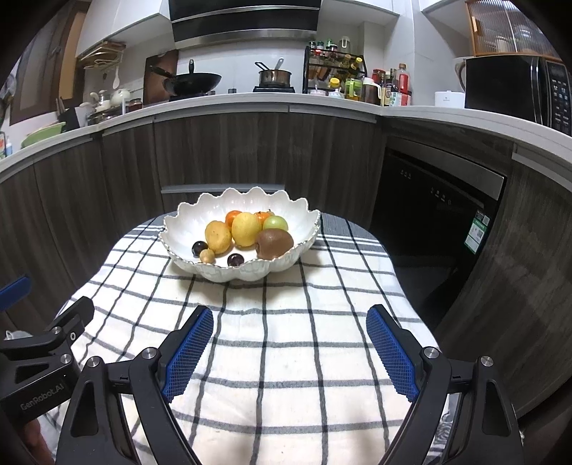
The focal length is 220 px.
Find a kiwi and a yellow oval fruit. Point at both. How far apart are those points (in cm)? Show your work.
Kiwi: at (274, 244), depth ~ 34.2 cm
Yellow oval fruit: at (217, 237), depth ~ 36.7 cm
Offset across the image ~ 10.2 cm
Depth offset = 36.7 - 34.2 = 2.5 cm
Total distance = sqrt(offset across the image**2 + depth offset**2) = sqrt(10.2**2 + 2.5**2) = 10.5 cm
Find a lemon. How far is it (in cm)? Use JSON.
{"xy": [246, 229], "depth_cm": 37.1}
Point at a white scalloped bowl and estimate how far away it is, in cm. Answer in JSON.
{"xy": [190, 218], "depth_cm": 41.6}
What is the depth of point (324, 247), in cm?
42.4
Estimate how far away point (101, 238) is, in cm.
86.0
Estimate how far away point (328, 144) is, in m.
0.80
